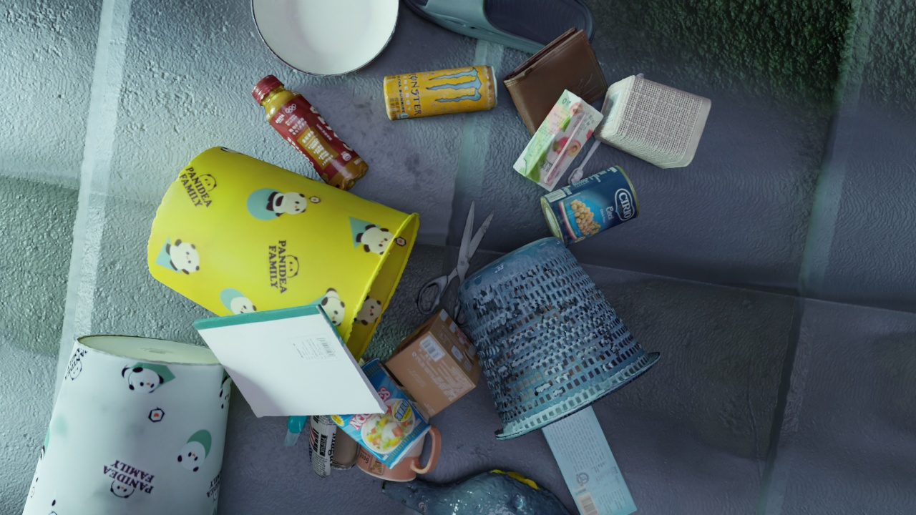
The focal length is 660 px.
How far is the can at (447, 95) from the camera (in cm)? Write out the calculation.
Edge pixels: (384, 98), (496, 86)
Physical size ≈ 14.9 cm
Size in the image = √((496 − 384)² + (98 − 86)²) = 113 px
Distance = focal length × physical size / size in the image = 660 × 14.9 / 113 = 87.0 cm
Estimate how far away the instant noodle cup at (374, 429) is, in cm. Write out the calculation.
Edge pixels: (361, 367), (429, 430)
Physical size ≈ 11.2 cm
Size in the image = √((429 − 361)² + (430 − 367)²) = 93 px
Distance = focal length × physical size / size in the image = 660 × 11.2 / 93 = 79.5 cm
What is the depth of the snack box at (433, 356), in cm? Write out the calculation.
Edge pixels: (412, 332), (462, 396)
Physical size ≈ 10.7 cm
Size in the image = √((462 − 412)² + (396 − 332)²) = 81 px
Distance = focal length × physical size / size in the image = 660 × 10.7 / 81 = 87.2 cm
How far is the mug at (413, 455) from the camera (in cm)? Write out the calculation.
Edge pixels: (356, 464), (441, 440)
Physical size ≈ 11.7 cm
Size in the image = √((441 − 356)² + (464 − 440)²) = 88 px
Distance = focal length × physical size / size in the image = 660 × 11.7 / 88 = 87.7 cm
